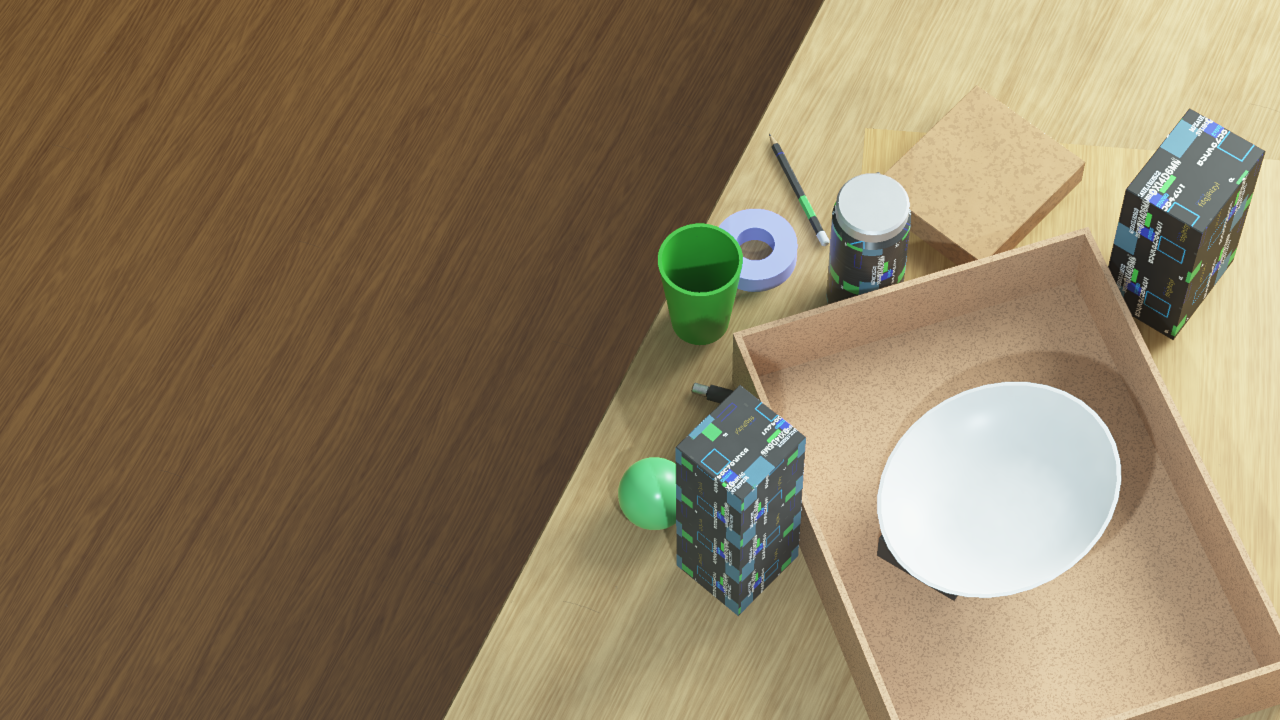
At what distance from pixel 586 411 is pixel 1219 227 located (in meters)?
1.065

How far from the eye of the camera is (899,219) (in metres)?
2.322

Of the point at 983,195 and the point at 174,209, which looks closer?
the point at 983,195

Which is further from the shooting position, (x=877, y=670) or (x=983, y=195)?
(x=983, y=195)

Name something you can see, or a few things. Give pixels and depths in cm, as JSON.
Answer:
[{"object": "cup", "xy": [700, 280], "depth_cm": 243.8}, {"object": "box", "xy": [739, 499], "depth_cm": 214.8}]

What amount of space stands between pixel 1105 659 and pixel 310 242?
135.0cm

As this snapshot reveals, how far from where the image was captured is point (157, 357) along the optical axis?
10.830 ft

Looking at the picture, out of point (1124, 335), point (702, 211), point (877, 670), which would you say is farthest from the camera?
point (702, 211)

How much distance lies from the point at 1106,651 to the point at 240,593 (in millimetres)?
1160

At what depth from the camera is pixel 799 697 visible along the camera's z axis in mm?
2282

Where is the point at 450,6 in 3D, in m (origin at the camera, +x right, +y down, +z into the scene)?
(-0.222, -0.415, 3.532)

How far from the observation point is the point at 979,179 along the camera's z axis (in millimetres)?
2477

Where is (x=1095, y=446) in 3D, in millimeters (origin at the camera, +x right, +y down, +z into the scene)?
(345, 66, 2282)

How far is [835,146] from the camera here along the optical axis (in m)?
2.531

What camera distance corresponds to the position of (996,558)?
7.477 ft

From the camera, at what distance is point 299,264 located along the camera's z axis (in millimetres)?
3358

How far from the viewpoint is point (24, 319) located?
131.01 inches

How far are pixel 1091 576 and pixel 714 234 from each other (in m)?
0.399
